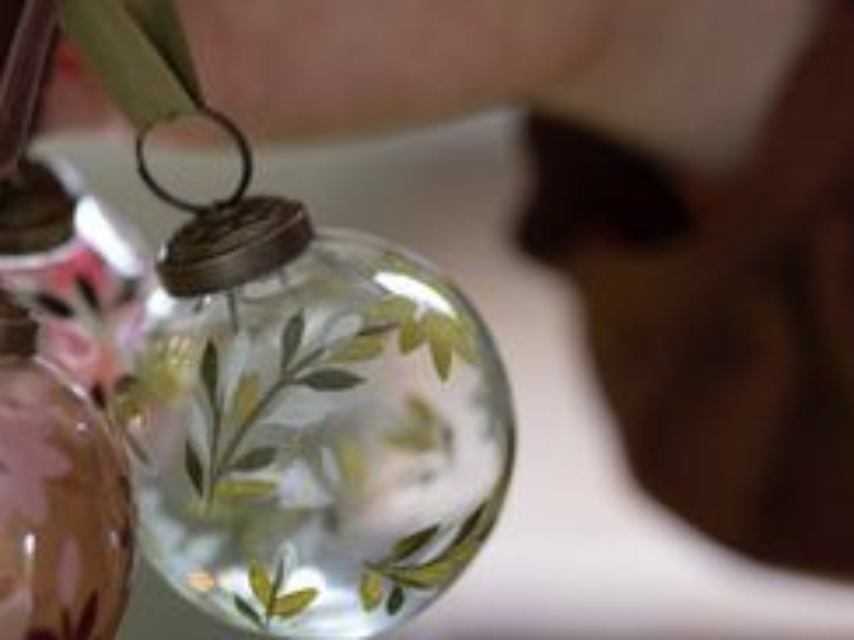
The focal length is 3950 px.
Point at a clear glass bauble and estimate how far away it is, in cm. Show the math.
Location: (320, 442)
Edges: (187, 599), (449, 281)
Size in the image = √((449 − 187)² + (599 − 281)²) = 412 px
Physical size ≈ 6.6 cm
Depth = focal length × physical size / size in the image = 3950 × 6.6 / 412 = 63.3 cm
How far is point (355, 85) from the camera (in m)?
0.88
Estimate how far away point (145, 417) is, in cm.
64.1
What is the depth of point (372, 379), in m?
0.63
